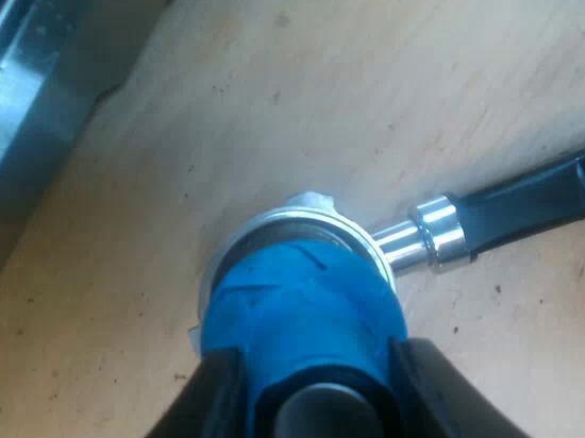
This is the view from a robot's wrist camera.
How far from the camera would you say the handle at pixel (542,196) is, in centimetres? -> 21.4
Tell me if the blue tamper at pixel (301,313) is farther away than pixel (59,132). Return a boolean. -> false
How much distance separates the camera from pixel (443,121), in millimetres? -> 238
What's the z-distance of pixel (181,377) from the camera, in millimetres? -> 224
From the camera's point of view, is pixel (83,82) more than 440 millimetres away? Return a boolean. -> false
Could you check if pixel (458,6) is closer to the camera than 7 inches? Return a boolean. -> false
